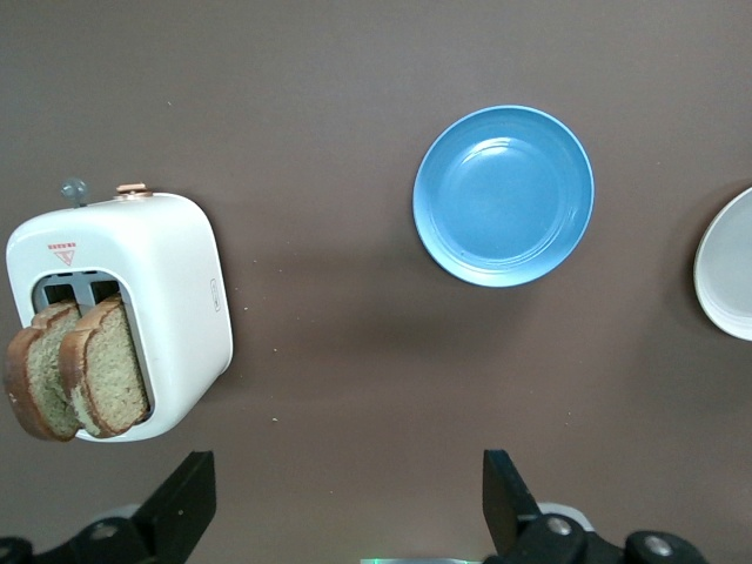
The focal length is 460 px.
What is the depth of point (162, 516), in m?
0.115
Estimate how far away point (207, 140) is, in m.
0.512
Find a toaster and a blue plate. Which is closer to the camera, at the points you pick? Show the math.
Toaster: at (145, 246), depth: about 39.6 cm
Blue plate: at (505, 187), depth: about 51.6 cm
Comparison: 39.6 < 51.6
Closer to the camera: toaster
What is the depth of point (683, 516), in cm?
64.0
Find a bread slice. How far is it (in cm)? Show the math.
Position in the image: (42, 410)
Edge pixels: (41, 311), (41, 437)
Size in the image = 437 - 311 = 126 px
Actual size: about 10.1 cm
Depth = focal length * actual size / size in the image = 460 * 10.1 / 126 = 36.9 cm
